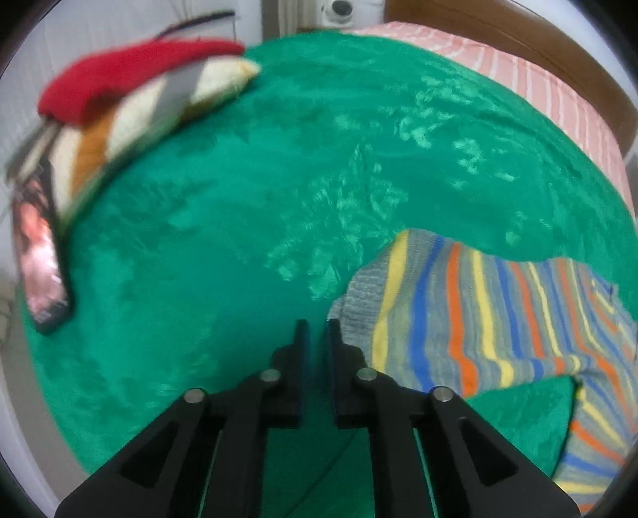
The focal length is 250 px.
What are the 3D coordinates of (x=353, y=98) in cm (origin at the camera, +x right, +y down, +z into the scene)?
(4.7, -20.5, 25.2)

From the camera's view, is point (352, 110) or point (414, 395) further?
point (352, 110)

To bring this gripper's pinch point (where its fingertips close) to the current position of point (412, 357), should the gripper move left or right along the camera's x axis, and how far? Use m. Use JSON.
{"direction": "right", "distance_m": 0.053}

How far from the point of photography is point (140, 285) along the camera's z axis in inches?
5.25

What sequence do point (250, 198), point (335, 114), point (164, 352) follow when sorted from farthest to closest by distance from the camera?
1. point (335, 114)
2. point (250, 198)
3. point (164, 352)

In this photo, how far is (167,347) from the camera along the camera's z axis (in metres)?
0.12

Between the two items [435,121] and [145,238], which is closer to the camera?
[145,238]

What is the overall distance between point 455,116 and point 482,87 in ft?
1.23

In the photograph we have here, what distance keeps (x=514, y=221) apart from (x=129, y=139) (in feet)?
1.27

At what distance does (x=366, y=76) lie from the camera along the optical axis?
0.987 feet

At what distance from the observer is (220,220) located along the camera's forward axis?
15.9 cm

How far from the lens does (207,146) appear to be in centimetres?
20.4

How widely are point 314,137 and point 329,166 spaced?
46 millimetres

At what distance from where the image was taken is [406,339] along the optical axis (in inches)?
4.91

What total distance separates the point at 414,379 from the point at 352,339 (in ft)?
0.14

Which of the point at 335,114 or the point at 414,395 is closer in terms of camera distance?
the point at 414,395

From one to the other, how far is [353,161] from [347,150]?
0.055 feet

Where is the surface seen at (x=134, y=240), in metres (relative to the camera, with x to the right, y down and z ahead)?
(-0.139, -0.018, 0.150)

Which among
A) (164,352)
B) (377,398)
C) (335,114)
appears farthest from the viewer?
(335,114)

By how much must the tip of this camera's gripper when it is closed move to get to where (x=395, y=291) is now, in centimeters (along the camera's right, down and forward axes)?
(4.7, -1.9, 0.8)

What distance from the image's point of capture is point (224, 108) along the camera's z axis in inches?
9.57

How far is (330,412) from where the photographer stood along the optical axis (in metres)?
0.11

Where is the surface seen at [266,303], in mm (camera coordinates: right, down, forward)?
(-28, 22, 133)

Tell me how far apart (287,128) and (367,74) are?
226 mm

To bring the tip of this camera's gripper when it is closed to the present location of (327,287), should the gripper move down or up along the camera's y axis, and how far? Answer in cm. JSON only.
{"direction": "up", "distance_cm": 2.1}

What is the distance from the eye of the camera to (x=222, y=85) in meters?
0.22

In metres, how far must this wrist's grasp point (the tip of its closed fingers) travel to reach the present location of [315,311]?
0.009
